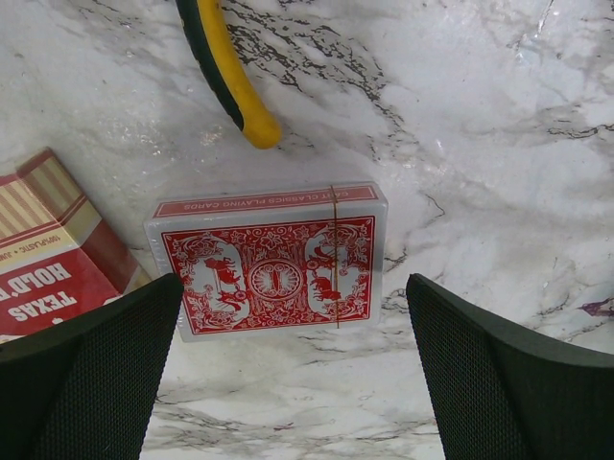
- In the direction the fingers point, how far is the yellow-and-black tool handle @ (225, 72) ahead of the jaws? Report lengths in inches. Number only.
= 1.1
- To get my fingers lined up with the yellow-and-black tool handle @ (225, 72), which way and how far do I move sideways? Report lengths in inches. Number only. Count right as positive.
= -0.7
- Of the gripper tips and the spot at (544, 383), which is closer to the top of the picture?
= the gripper tips
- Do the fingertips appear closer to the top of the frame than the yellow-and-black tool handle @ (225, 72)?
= no
